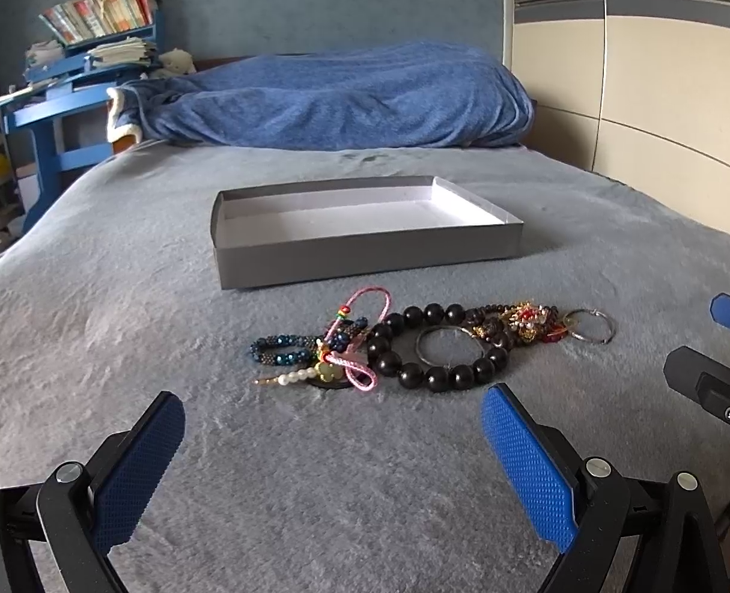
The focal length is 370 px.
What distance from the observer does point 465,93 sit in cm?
102.6

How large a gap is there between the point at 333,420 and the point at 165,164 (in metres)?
0.808

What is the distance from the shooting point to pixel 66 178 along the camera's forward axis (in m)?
1.429

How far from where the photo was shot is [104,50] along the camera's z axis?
0.871 metres

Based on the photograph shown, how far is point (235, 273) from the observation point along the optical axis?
0.888 feet

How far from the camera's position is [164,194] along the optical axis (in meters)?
0.531

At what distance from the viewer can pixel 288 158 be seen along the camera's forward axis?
30.50 inches

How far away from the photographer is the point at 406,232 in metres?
0.301

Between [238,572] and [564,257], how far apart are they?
406 millimetres

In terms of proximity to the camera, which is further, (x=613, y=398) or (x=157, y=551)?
(x=613, y=398)

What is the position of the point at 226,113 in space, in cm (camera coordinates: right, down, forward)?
(-41.3, -55.7, 97.1)

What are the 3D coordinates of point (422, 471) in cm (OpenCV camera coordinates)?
(2.6, 7.7, 14.9)

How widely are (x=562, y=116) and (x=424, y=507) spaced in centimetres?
198.0

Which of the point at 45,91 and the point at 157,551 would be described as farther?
the point at 45,91

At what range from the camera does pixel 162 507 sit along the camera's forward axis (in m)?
0.121

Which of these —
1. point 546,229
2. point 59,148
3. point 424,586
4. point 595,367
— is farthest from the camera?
point 59,148

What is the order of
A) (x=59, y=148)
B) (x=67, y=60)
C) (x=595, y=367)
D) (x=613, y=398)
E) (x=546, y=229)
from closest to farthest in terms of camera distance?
(x=613, y=398) → (x=595, y=367) → (x=546, y=229) → (x=67, y=60) → (x=59, y=148)

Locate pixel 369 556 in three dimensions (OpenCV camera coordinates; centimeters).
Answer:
(0.4, 9.6, 11.3)

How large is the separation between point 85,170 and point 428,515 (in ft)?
6.948

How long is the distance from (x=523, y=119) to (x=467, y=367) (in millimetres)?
1150

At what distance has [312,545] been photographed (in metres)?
0.117

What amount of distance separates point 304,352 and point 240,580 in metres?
0.137

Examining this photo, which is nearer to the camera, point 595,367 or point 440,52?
point 595,367
